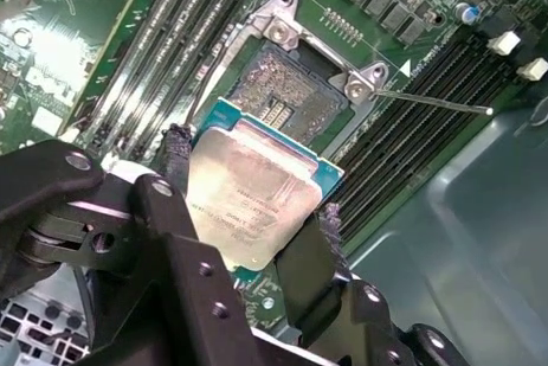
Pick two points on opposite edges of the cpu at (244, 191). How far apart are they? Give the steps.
Physical size ≈ 4.2 cm
Opposite edges: (189, 157), (300, 227)
Size in the image = √((300 − 189)² + (227 − 157)²) = 131 px
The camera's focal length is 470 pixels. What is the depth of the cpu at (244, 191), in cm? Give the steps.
Distance from the camera = focal length × physical size / size in the image = 470 × 4.2 / 131 = 15.1 cm
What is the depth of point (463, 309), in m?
0.194
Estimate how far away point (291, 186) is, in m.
0.142
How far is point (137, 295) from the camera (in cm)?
9.2
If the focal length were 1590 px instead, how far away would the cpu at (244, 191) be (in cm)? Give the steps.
Distance from the camera = focal length × physical size / size in the image = 1590 × 4.2 / 131 = 51.0 cm
